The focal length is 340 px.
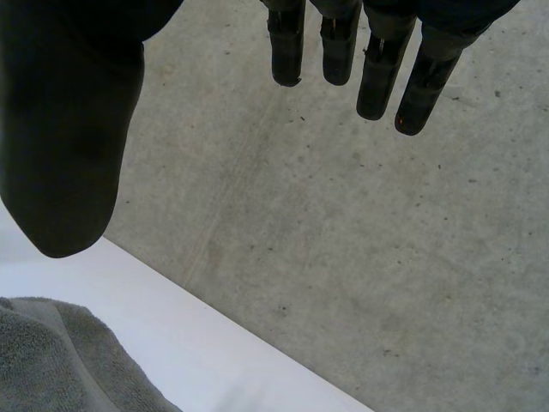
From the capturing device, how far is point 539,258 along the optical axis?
1.798ft

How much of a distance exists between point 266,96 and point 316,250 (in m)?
0.323

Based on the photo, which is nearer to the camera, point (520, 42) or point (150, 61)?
point (520, 42)

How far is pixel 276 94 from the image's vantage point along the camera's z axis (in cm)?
67.7

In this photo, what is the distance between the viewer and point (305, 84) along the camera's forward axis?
661mm

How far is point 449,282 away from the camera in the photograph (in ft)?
1.917

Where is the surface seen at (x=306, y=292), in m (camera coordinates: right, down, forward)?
(0.068, 0.172, 0.653)

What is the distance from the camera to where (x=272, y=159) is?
678mm

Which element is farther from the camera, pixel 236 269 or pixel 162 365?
pixel 236 269

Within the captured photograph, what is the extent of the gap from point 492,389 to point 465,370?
0.048 metres

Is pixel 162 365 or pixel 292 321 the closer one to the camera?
pixel 162 365

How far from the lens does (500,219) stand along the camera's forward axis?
0.564m

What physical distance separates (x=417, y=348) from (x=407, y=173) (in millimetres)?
311

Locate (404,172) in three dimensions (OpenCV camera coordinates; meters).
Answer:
(0.240, -0.054, 0.608)

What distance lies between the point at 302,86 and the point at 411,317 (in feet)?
1.564

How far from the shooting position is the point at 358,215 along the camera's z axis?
63.0 cm

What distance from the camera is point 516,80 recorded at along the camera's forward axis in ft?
1.842
